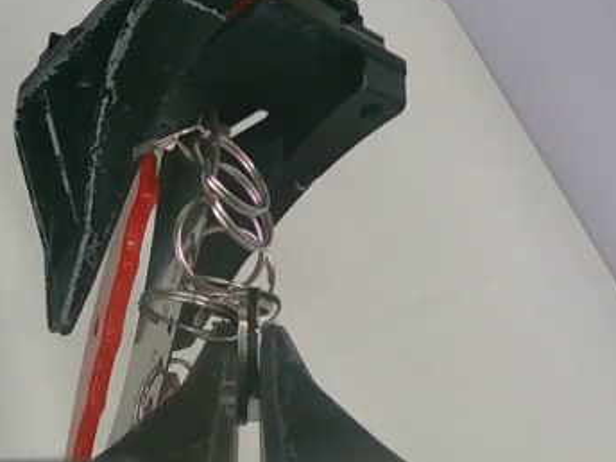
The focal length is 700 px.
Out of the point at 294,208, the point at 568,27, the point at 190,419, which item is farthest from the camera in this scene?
the point at 568,27

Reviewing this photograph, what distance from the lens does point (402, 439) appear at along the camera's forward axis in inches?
21.56

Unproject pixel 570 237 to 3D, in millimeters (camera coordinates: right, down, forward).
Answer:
(277, 7, 762)

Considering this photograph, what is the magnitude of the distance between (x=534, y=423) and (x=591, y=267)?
21.2cm

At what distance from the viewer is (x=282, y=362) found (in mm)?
116

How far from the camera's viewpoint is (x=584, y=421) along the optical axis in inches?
25.75

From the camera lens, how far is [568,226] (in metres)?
0.768

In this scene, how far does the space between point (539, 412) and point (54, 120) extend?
532 mm

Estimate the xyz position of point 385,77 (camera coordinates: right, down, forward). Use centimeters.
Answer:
(2.5, -5.0, 23.2)

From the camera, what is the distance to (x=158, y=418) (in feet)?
0.296

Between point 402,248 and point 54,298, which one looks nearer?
point 54,298

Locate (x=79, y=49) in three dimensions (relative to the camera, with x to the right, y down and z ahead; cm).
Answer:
(-7.4, -5.8, 22.2)

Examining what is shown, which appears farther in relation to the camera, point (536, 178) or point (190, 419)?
point (536, 178)

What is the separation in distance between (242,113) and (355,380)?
346mm

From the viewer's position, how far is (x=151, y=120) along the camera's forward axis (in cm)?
21.5

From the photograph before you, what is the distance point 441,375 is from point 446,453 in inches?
2.58

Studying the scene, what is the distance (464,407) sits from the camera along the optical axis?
0.591 meters

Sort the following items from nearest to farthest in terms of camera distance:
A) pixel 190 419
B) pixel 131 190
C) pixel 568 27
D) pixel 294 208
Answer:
pixel 190 419 < pixel 131 190 < pixel 294 208 < pixel 568 27

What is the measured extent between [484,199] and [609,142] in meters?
0.143

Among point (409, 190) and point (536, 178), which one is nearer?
point (409, 190)

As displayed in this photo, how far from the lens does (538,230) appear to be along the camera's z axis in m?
0.740

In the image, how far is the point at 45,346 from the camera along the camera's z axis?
444 millimetres

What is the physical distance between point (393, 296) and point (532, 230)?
212 millimetres
